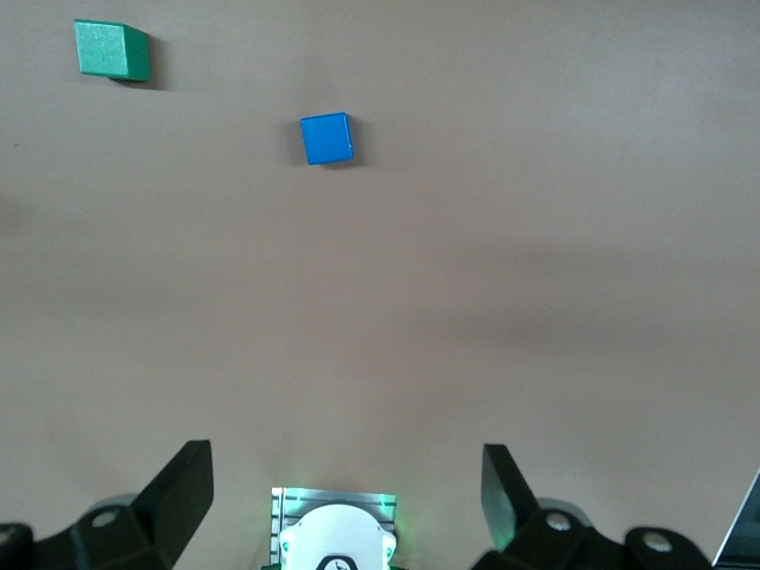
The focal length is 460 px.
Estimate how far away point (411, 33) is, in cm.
50.9
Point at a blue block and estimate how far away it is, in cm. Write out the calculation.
Pixel: (325, 133)
Opposite edges: (323, 115), (330, 161)
Size in pixels = √((330 - 323)² + (161 - 115)²) = 47 px
True size ≈ 4.8 cm
Depth = focal length × true size / size in pixels = 460 × 4.8 / 47 = 47.0 cm
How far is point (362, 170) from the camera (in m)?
0.556
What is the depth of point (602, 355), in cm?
65.5
